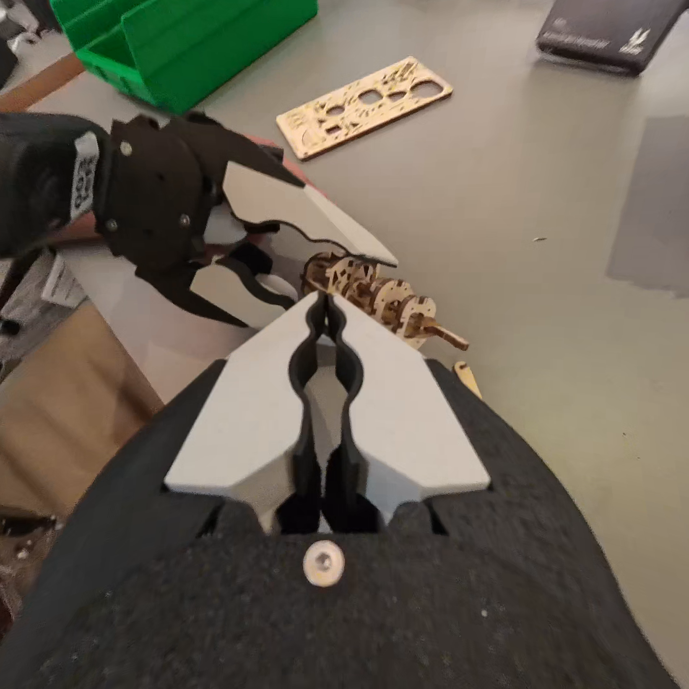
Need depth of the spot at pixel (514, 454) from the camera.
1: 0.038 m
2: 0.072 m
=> 2: 0.072 m
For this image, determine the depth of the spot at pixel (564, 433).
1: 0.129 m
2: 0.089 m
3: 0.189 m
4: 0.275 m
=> 3: 0.189 m
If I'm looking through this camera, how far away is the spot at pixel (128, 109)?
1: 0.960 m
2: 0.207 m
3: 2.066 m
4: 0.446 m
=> 4: 0.446 m
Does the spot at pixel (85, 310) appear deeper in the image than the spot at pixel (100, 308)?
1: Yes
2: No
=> 1: Yes
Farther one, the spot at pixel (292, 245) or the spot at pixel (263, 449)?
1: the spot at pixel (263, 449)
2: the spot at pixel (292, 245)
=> 2: the spot at pixel (292, 245)
